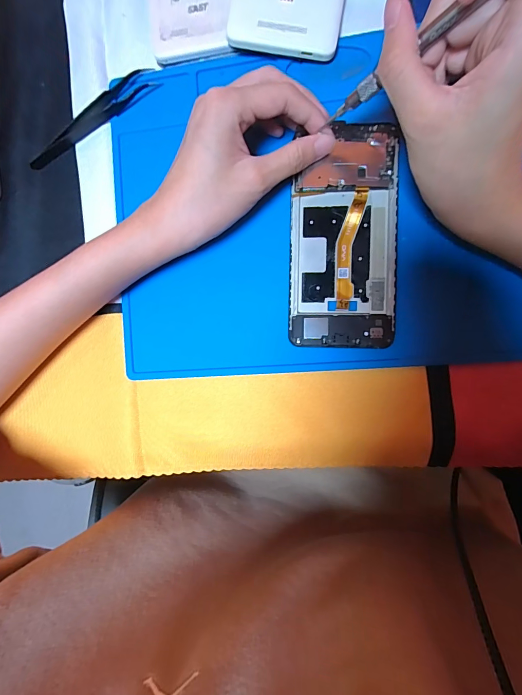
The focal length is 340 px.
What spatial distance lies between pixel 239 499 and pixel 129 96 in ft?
1.174

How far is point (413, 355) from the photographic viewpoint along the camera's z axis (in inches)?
9.17

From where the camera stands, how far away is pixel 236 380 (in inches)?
9.82

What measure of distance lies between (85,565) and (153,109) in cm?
32.1

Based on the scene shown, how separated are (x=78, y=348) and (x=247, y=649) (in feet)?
0.761

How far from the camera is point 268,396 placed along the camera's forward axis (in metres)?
0.247

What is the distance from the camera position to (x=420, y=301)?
23.3cm

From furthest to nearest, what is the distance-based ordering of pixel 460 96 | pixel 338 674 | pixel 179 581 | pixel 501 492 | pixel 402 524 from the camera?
pixel 501 492 > pixel 402 524 > pixel 179 581 > pixel 338 674 > pixel 460 96

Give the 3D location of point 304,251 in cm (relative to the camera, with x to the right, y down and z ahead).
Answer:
(3.0, -6.7, 23.8)

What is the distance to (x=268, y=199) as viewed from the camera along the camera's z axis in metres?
0.242

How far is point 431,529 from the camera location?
1.000 feet

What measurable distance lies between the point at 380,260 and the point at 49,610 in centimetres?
28.9

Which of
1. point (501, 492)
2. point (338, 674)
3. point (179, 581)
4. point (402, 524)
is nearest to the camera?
point (338, 674)

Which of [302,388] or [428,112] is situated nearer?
[428,112]

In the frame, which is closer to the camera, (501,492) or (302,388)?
(302,388)

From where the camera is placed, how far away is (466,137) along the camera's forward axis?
163 mm

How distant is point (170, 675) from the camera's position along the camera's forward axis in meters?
0.187

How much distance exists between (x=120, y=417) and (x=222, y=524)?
0.137m

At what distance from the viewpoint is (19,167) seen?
268mm

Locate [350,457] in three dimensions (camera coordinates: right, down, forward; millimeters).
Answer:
(64, 79, 244)

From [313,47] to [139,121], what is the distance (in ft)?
0.442

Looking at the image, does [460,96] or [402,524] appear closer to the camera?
[460,96]

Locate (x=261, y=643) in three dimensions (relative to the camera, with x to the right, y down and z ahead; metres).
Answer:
(0.000, 0.175, 0.200)
